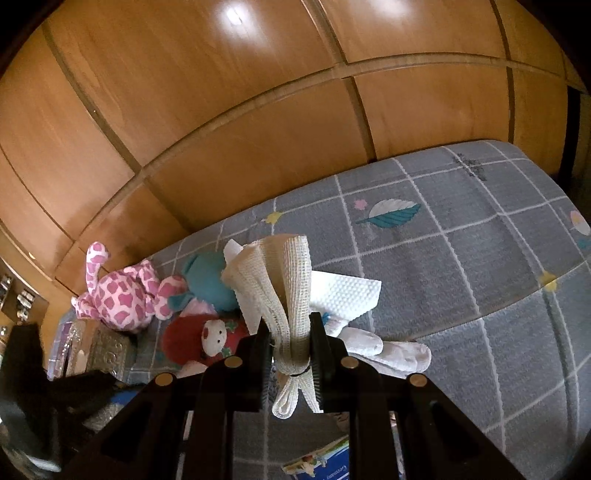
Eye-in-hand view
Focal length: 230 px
Query: Looking at this photo, what's the depth of pixel x=191, y=146?
Result: ~325 mm
Query: I want to know how far pixel x=367, y=199 is from the camera.
Result: ~294 mm
Query: distance from camera to the grey mat at pixel x=462, y=266?
Result: ~186 mm
